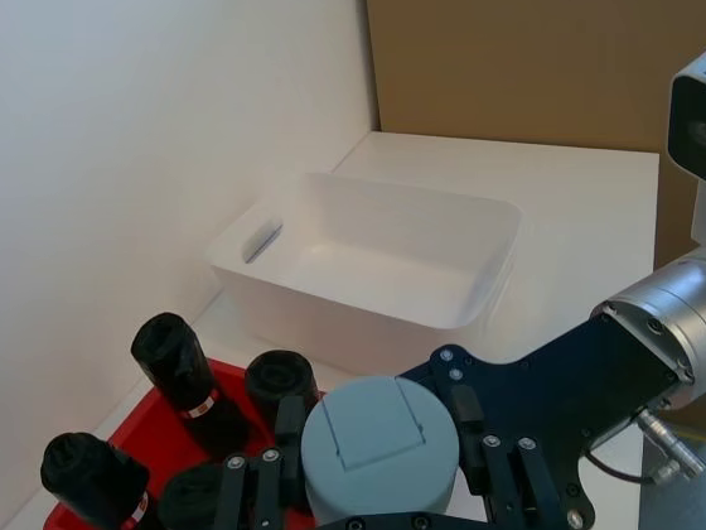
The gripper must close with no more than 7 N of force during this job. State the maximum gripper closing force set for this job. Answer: The maximum closing force is 7 N.
Which is farther away in this picture, the spot at pixel <281, 134> or the spot at pixel <424, 515>? Answer: The spot at pixel <281, 134>.
Distance of the white box seen at <368, 312> from the lens? Answer: I'd estimate 16.8 in.
i need the depth for the spot at pixel <64, 152> Answer: I'd estimate 17.1 in.
Report the point-to-point distance between the spot at pixel <256, 439> and the spot at pixel <424, 515>. Answer: Just about 14.3 in.
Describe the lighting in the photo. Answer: The scene is lit by soft, fairly even light without harsh shadows.
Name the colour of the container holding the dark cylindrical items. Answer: The container is red.
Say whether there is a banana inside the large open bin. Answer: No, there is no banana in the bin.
